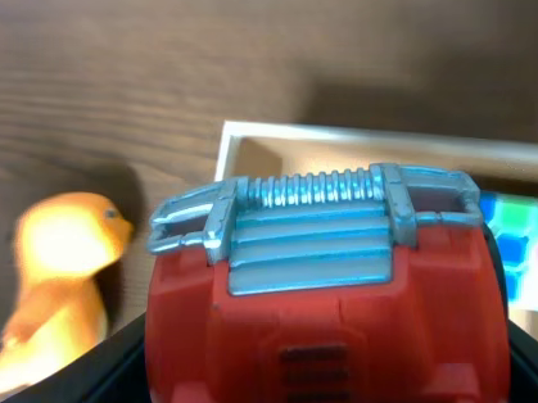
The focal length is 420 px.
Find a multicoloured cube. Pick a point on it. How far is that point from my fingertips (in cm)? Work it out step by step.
Where the fingertips would meet: pixel (324, 334), depth ≈ 9.5 cm
Multicoloured cube: pixel (527, 221), depth ≈ 22.3 cm
Forward = object depth − fingertip depth = 22.3 − 9.5 = 12.8 cm
Right of the fingertips ≈ 10.9 cm
Down from the fingertips ≈ -1.4 cm
Distance = √(forward² + right² + down²) = √(12.8² + 10.9² + (-1.4)²) = 16.9 cm
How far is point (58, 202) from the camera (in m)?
0.283
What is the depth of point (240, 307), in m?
0.064
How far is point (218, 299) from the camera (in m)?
0.065
